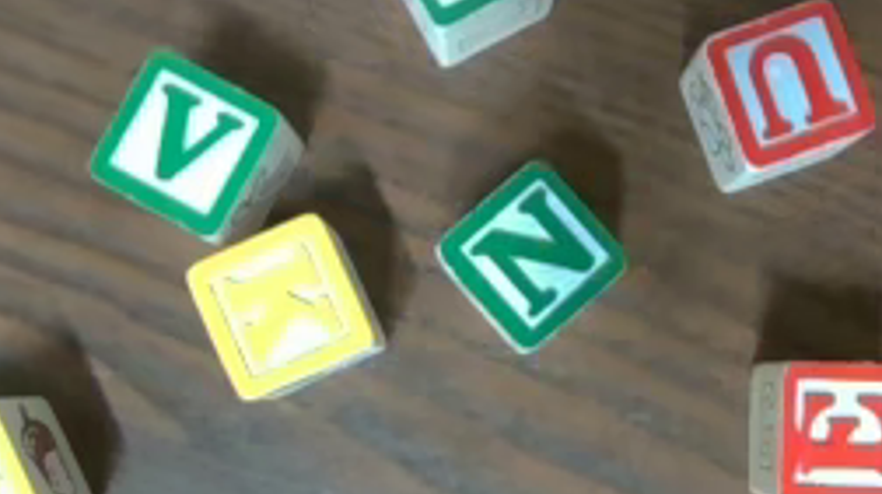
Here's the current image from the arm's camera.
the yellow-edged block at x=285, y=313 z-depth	23.2 centimeters
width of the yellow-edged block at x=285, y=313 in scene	3.1 centimeters
